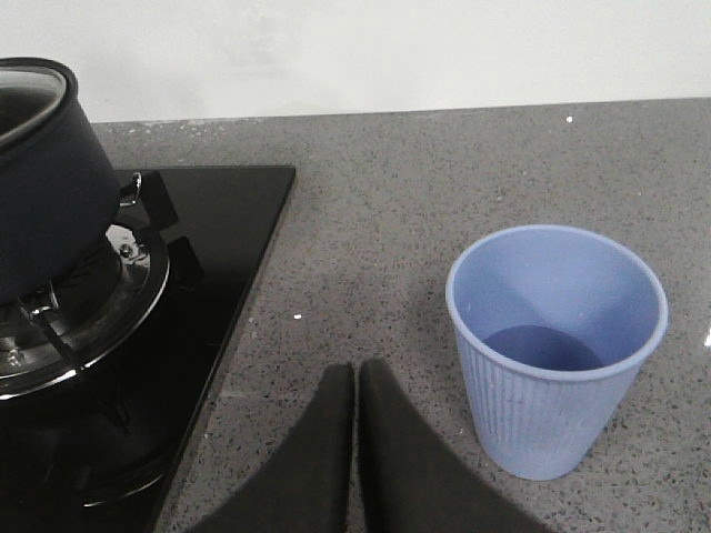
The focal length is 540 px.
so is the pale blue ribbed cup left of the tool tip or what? No.
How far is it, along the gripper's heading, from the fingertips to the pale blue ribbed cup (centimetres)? 13.5 cm.
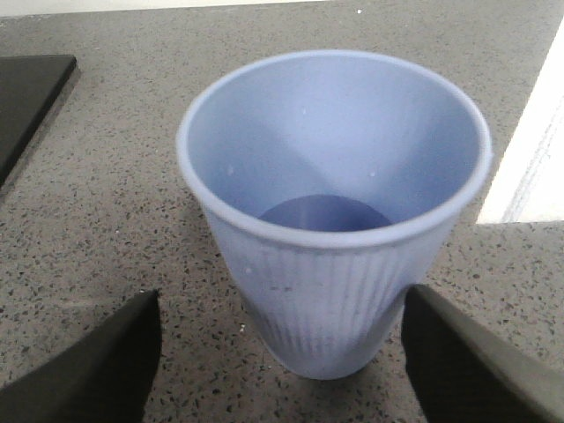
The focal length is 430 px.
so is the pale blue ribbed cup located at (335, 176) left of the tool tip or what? No.
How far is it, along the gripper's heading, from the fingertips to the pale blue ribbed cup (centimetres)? 6.7 cm.
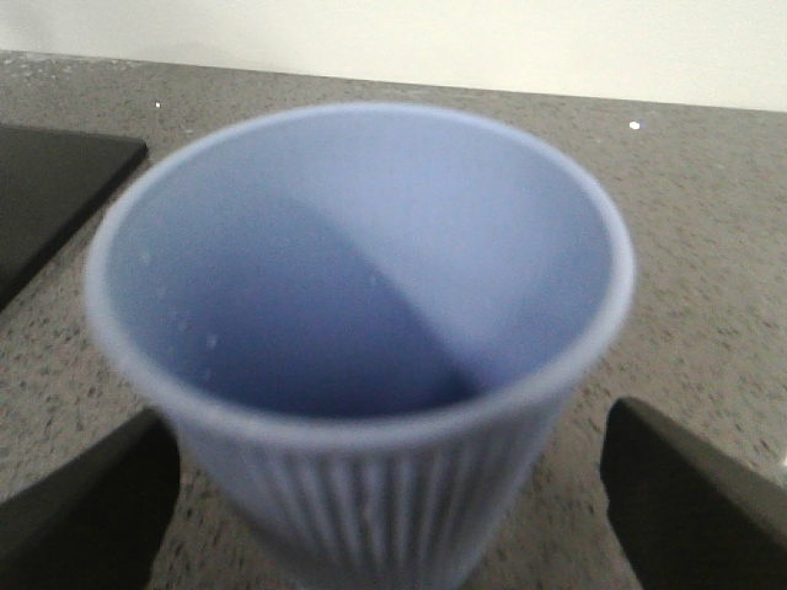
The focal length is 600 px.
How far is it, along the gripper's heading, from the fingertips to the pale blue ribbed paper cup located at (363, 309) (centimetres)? 3.7 cm.
